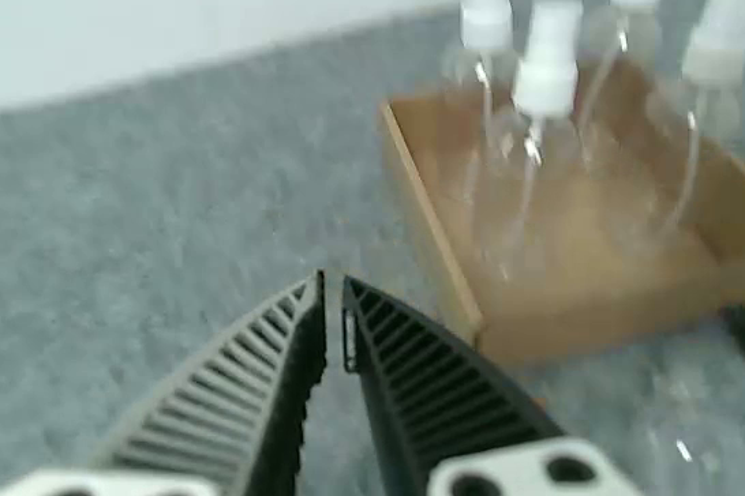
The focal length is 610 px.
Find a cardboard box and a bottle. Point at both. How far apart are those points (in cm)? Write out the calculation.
Cardboard box: pixel (603, 299), depth ≈ 24.7 cm
Bottle: pixel (531, 151), depth ≈ 25.2 cm
Offset in the image plane ≈ 6.5 cm
Depth offset = 25.2 - 24.7 = 0.5 cm
Total distance = √(offset in the image plane² + depth offset²) = √(6.5² + 0.5²) = 6.5 cm
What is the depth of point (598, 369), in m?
0.278
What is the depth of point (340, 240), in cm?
33.8
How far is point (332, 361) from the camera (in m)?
0.286
